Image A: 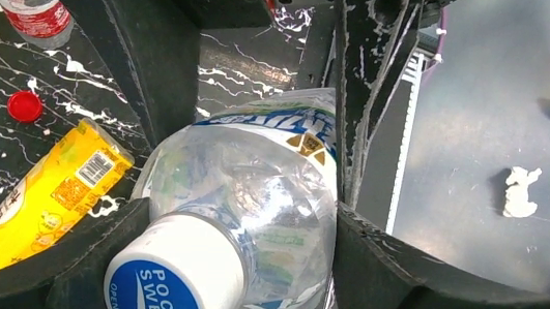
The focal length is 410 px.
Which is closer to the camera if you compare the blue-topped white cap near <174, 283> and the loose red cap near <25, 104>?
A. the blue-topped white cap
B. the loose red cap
A
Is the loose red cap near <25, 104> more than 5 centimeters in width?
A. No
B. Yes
A
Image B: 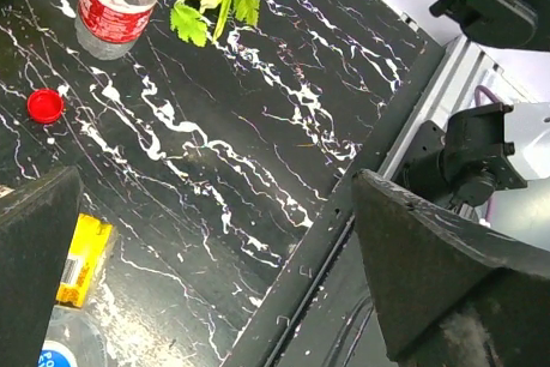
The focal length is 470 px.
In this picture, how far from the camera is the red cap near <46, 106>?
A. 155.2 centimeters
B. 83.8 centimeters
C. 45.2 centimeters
C
